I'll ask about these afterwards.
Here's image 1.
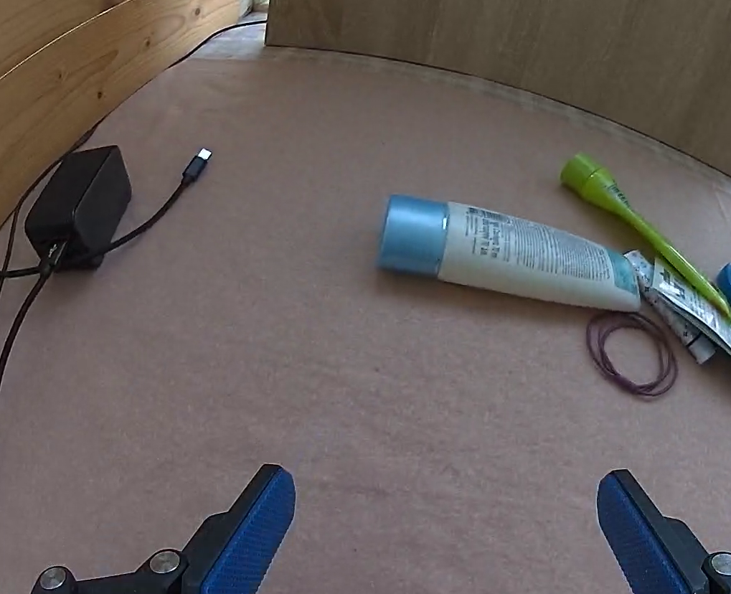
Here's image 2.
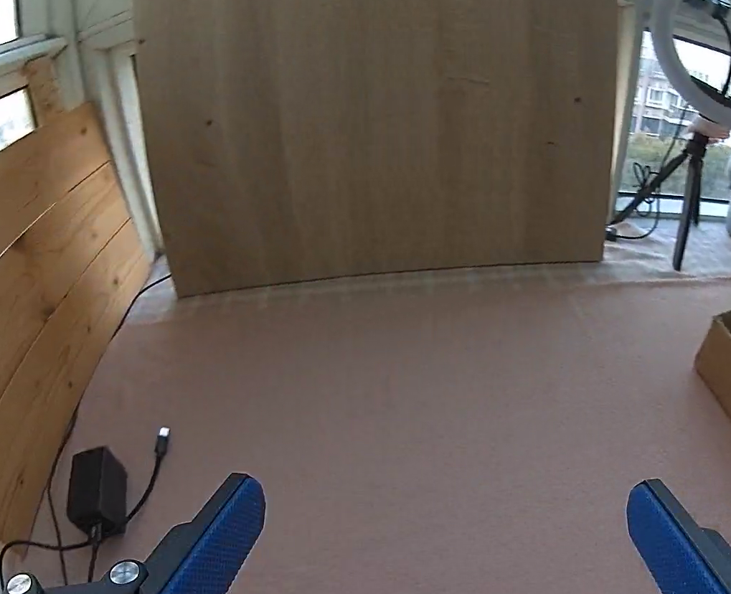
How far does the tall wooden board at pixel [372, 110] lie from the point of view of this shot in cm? 44.5 cm.
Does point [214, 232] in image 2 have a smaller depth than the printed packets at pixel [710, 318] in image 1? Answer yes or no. No.
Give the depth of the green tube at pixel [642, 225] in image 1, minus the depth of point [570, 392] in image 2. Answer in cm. -9.8 cm.
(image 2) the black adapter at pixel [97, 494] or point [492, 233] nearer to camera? The black adapter at pixel [97, 494].
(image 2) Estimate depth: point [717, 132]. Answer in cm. 41.3 cm.
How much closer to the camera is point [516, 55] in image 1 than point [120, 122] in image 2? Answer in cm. 16.0 cm.
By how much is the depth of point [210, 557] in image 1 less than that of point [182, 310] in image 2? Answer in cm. 43.1 cm.
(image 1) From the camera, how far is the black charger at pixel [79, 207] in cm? 18.6 cm.
